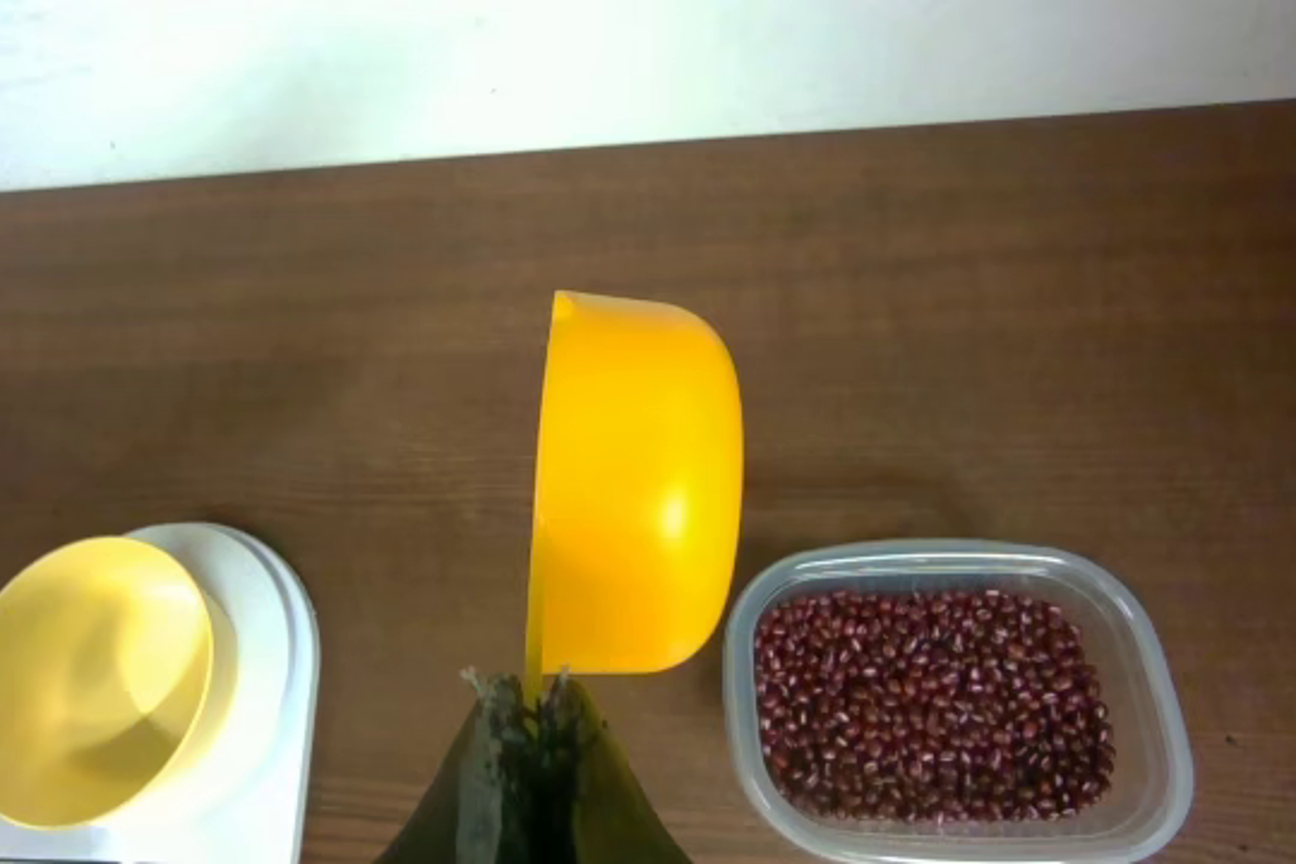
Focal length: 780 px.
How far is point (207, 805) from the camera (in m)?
0.354
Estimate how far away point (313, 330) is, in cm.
48.6
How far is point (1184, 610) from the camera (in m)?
0.362
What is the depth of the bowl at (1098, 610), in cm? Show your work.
Real size ≈ 16.2 cm
Edges: (725, 703), (1174, 699)
Apparent size = √((1174 - 725)² + (703 - 699)²) = 449 px
Distance = focal length × real size / apparent size = 780 × 16.2 / 449 = 28.1 cm
